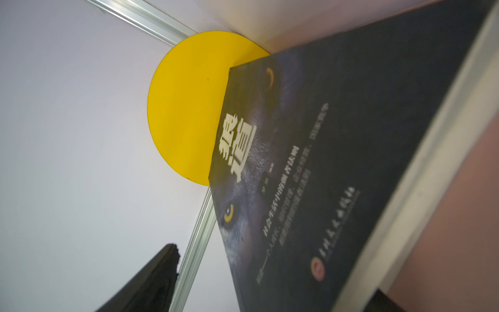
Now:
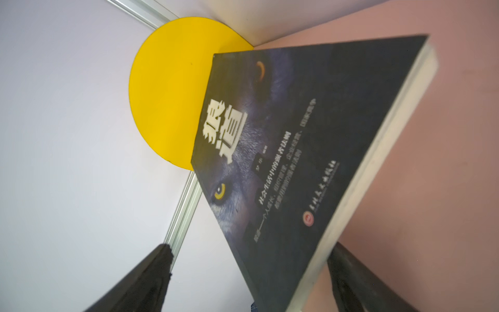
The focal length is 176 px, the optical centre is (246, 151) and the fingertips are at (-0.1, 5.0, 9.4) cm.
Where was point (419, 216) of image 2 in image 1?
out of view
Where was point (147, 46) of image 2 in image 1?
[165, 64]
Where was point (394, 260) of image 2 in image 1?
out of view
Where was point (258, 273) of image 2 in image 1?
out of view
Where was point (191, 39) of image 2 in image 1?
[208, 55]
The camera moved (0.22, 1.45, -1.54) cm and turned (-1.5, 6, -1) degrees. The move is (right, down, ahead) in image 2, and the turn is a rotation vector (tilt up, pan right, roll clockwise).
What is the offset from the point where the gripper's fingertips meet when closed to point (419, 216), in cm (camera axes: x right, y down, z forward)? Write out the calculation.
In image 1: out of view, so can't triangulate
Depth: about 8.8 cm
Right of the camera: about 8.7 cm
Down from the camera: about 3.1 cm
From the fingertips = (right, down, depth) - fingertips = (8.7, 3.1, 8.8) - (-0.1, 5.0, 9.4) = (8.8, -1.9, -0.6) cm
Between the fingers? no
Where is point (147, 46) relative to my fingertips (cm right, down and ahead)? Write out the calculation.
In image 1: (165, 64)
Lens distortion: small
With the camera's turn undone = (165, 64) rotated by (1.5, -6, 1) degrees = (142, 51)
Parallax in x = 142 - 147 = -5 px, too small to triangulate
Depth: about 20.9 cm
Right of the camera: about -11.9 cm
Down from the camera: about -11.6 cm
From the fingertips = (right, down, depth) - fingertips = (-11.9, -11.6, 20.9) - (-0.1, 5.0, 9.4) = (-11.8, -16.6, 11.5) cm
Between the fingers? no
